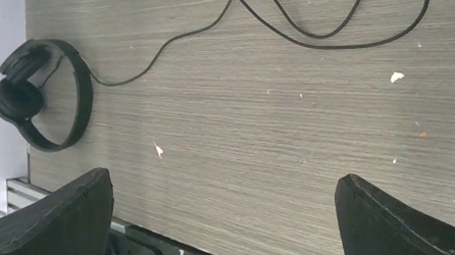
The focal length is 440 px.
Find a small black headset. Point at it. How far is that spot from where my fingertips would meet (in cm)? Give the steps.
Where the fingertips would meet: pixel (222, 183), depth ~ 14.9 cm
Small black headset: pixel (15, 96), depth ~ 63.2 cm
Ahead = object depth - fingertip depth = 63.2 - 14.9 = 48.3 cm
Right of the fingertips ~ -30.7 cm
Down from the fingertips ~ -6.6 cm
Distance = sqrt(ahead**2 + right**2 + down**2) = sqrt(48.3**2 + (-30.7)**2 + (-6.6)**2) = 57.6 cm
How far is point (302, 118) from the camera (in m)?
0.382
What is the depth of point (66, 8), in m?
0.608
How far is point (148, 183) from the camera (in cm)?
52.5
